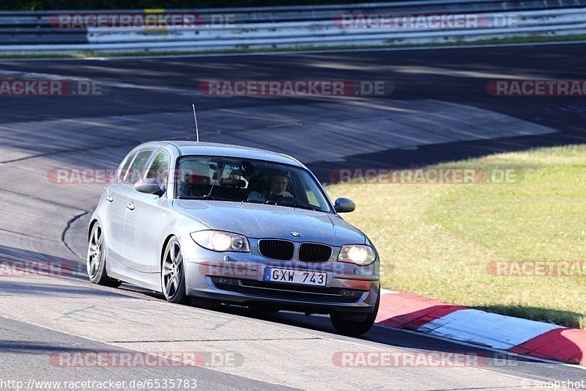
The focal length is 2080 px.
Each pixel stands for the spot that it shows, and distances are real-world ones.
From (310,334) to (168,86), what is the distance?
37.3 m

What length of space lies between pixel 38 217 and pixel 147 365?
16.5 meters

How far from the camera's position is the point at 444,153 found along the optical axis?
45406 mm

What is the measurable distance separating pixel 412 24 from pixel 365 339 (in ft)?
181

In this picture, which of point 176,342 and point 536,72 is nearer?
point 176,342

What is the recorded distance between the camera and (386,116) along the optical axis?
5128 cm

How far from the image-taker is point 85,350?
44.6 feet

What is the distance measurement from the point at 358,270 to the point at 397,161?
1007 inches

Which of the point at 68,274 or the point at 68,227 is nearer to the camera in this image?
the point at 68,274

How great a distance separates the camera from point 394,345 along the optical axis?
56.4 feet

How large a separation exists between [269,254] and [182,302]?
0.95 metres

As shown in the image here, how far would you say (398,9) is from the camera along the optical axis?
73.8 m

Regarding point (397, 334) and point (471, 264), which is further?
point (471, 264)

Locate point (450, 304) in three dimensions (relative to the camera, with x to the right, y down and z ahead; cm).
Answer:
(162, 112, 2136)

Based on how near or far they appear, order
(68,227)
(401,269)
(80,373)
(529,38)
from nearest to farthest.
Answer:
(80,373), (401,269), (68,227), (529,38)

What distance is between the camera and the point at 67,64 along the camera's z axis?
5791cm

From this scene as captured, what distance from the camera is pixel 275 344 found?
49.7 ft

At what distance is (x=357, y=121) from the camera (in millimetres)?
49781

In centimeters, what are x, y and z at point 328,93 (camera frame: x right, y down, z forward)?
(96, -275, 5634)

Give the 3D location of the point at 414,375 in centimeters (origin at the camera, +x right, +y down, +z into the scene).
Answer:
(83, 123, 1427)

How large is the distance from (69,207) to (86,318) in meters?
16.5

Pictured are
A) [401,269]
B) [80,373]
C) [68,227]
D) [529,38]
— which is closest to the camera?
[80,373]

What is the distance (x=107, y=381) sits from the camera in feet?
40.1
